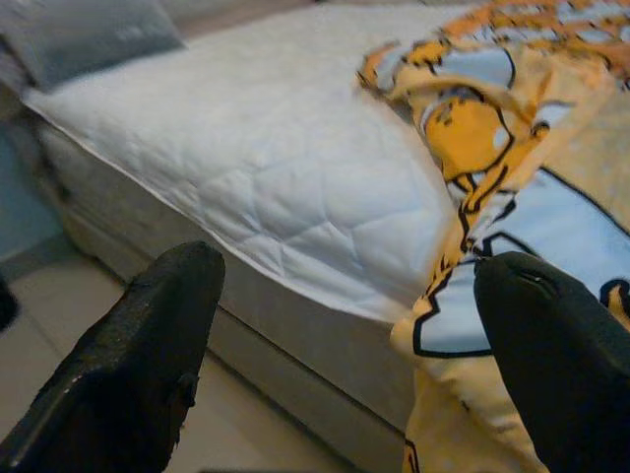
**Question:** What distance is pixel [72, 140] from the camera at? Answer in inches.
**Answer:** 34.0 inches

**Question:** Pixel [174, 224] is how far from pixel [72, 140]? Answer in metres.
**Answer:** 0.377 metres

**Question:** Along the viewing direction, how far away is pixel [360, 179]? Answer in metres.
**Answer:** 0.502 metres

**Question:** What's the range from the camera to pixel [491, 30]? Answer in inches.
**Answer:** 37.6 inches

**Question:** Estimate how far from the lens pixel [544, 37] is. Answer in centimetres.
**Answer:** 84.7 centimetres

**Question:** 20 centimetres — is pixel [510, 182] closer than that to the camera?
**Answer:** no

